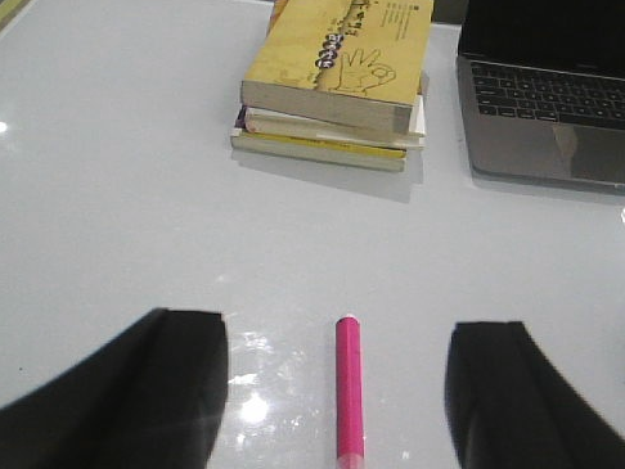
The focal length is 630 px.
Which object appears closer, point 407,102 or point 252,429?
point 252,429

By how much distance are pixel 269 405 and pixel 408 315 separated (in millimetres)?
116

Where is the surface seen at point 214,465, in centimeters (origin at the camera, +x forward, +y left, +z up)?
(35.2, 5.3, -12.5)

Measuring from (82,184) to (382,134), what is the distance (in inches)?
9.65

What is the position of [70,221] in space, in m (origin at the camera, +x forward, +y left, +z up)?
(0.478, 0.178, 0.010)

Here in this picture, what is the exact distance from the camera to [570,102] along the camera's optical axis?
638mm

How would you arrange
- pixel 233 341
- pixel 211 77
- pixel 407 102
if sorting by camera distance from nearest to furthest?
pixel 233 341 → pixel 407 102 → pixel 211 77

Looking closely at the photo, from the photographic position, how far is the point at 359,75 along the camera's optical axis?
533 mm

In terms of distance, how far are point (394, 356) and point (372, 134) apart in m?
0.206

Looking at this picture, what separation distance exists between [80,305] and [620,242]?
0.413m

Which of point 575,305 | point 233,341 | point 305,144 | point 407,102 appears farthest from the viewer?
point 305,144

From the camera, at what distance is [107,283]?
438 mm

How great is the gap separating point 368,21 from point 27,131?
1.063 feet

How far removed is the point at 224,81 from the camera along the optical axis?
2.065ft

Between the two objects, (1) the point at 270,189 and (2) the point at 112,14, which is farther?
(2) the point at 112,14

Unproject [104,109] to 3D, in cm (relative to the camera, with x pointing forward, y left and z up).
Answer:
(58.0, 18.7, 11.3)

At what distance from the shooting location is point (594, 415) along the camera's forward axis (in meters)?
0.084

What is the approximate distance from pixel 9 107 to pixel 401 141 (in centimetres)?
34.5

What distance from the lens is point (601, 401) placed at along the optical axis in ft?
1.310

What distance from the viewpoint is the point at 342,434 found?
35.9 centimetres

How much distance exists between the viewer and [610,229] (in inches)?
20.30

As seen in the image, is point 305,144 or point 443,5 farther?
point 443,5

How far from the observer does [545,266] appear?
480 mm
